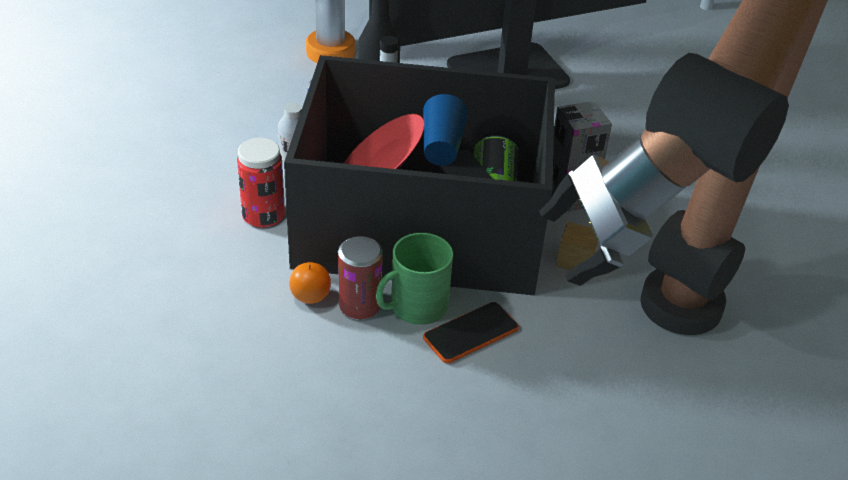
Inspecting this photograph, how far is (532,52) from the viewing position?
2.228m

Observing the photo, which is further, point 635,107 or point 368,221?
point 635,107

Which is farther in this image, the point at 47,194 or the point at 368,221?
the point at 47,194

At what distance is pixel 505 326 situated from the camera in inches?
64.44

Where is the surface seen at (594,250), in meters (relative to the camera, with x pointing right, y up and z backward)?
(0.281, -0.017, -1.742)

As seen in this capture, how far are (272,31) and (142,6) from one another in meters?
0.303

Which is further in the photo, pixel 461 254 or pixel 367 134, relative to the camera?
pixel 367 134

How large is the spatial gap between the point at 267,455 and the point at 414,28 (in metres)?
0.919

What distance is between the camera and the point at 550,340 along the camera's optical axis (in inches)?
64.19

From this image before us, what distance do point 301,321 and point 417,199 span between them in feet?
0.862

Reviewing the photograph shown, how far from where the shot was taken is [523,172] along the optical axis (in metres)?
1.902

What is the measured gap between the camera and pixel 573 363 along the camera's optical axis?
5.241ft

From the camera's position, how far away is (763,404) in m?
1.555

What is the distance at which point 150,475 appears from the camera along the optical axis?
1414 millimetres

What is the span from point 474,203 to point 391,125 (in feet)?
0.953

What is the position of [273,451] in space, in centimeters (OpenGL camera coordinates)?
(-20.7, -29.1, -145.2)

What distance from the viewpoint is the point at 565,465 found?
57.38 inches
